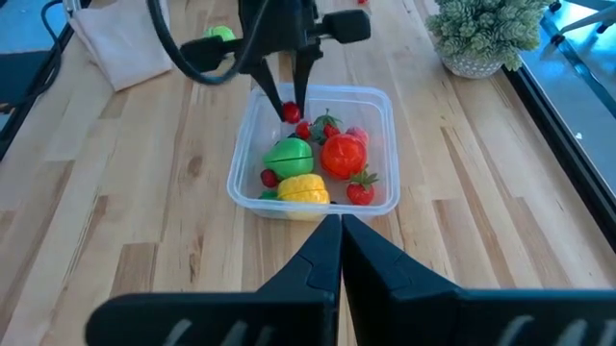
Input: If you stuck a marker halfway between the red tomato at (343,152) and the bushy potted plant, which side of the marker would the red tomato at (343,152) be on, left or right?
Output: Left.
Input: Which side of centre, right or left, is the only one the bushy potted plant is present in?
Output: Right.
Input: If fog creeps into the image from the top edge, which of the red tomato at (343,152) or the bushy potted plant is swallowed first?
Output: The bushy potted plant.
Input: A scan reads the image's pixels row by row starting from the bottom. Which does it reach first, the bushy potted plant or the red tomato at (343,152)?
Output: The red tomato.
